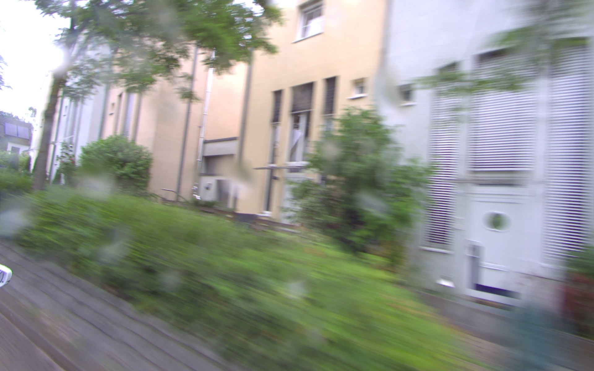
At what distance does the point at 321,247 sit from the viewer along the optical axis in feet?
21.3

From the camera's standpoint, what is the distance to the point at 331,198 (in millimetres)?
6835

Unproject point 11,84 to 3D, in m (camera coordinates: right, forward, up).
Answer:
(-11.81, 12.57, 4.33)

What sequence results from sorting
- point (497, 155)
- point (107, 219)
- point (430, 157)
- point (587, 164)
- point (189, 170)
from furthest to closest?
point (189, 170) → point (430, 157) → point (497, 155) → point (587, 164) → point (107, 219)

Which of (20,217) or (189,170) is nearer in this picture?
(20,217)

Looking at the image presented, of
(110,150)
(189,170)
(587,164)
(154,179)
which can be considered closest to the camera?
(587,164)

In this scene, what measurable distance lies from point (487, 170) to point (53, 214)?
23.5ft

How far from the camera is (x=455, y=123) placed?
11.3 ft

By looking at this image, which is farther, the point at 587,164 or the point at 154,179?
the point at 154,179

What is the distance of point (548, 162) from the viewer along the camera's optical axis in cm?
192

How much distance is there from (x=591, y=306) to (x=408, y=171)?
342 cm

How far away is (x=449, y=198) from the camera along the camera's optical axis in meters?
6.58

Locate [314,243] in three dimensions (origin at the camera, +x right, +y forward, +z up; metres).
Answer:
(0.32, 6.12, -0.96)

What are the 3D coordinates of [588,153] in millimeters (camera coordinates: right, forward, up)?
(5031, 5285, 677)

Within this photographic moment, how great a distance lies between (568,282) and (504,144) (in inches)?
107

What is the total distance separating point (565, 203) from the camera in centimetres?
541

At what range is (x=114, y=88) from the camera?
6.38 metres

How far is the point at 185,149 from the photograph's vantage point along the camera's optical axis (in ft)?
40.1

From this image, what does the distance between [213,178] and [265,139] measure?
3.11 meters

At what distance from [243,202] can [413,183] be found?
20.1ft

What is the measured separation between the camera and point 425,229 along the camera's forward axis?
22.4 ft

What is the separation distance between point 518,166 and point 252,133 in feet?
25.5
